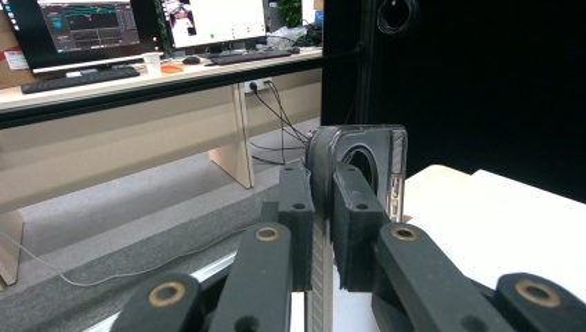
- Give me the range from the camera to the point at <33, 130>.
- I'd say 46 inches.
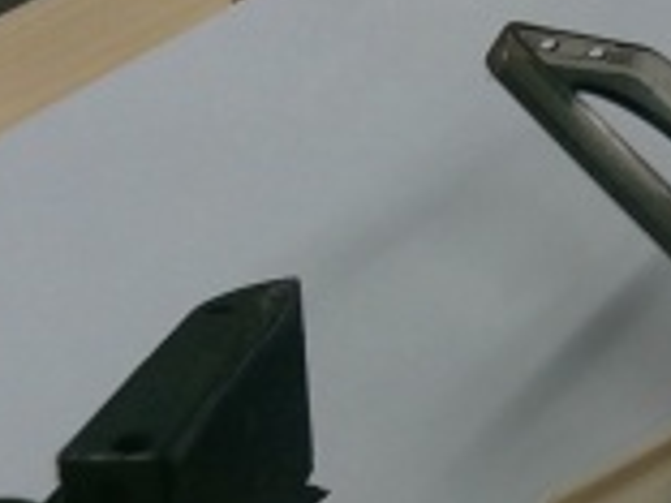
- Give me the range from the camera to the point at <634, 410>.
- I'd say 11 inches.
